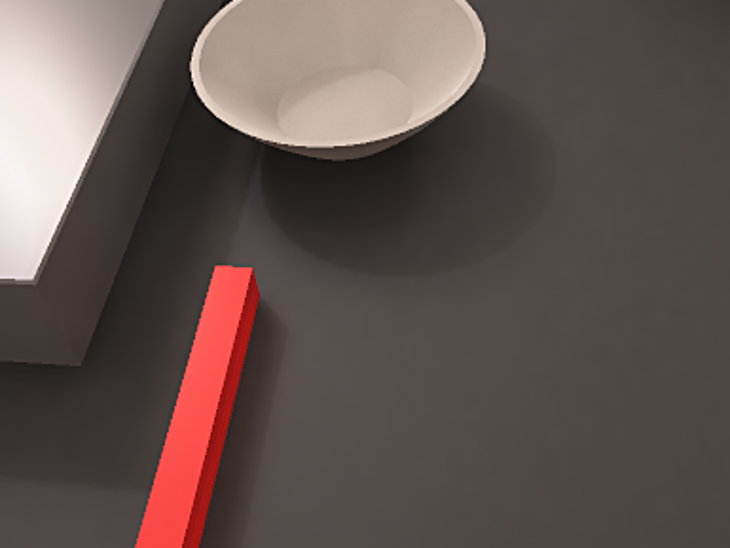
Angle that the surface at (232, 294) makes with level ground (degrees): 0
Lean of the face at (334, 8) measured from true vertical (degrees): 42
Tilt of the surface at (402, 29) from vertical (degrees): 43
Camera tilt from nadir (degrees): 42
